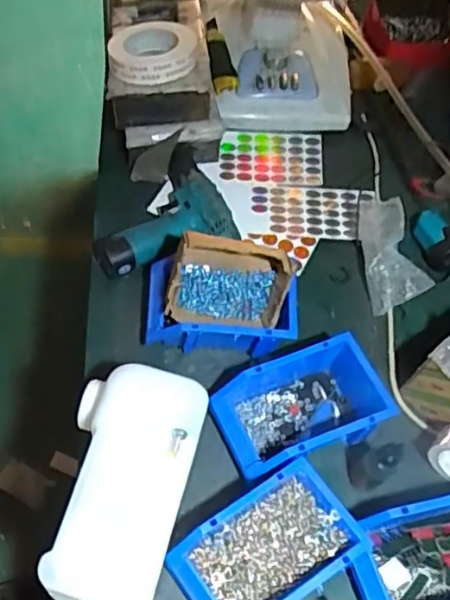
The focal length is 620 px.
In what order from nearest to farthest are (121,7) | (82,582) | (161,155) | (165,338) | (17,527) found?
(82,582), (165,338), (161,155), (121,7), (17,527)

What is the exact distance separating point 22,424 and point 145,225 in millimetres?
758

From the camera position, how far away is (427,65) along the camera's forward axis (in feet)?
3.66

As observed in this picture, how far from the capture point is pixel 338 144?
1063 mm

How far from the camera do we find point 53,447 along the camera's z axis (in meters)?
1.38

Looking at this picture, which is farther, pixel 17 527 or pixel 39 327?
pixel 39 327

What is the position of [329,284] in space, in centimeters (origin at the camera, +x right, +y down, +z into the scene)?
(14.2, -1.7, 91.5)

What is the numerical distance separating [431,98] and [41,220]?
112.6 centimetres

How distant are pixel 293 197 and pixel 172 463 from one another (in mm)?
521

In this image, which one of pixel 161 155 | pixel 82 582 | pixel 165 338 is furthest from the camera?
pixel 161 155

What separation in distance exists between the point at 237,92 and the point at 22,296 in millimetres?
796

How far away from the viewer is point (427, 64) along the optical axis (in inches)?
43.87

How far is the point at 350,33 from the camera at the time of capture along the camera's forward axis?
3.592 ft

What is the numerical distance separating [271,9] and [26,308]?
88.0 centimetres

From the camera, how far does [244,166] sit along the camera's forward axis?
1.02 meters

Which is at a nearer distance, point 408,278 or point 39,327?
point 408,278

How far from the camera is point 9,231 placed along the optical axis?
1.81 meters

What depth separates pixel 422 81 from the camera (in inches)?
43.57

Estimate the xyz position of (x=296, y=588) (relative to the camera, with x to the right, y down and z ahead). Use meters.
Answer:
(0.070, 0.286, 0.603)

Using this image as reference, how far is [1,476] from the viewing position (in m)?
1.34

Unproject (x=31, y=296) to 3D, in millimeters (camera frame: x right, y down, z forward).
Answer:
(-492, -9, 1524)

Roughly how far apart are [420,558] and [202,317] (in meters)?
0.36

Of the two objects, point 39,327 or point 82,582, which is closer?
point 82,582
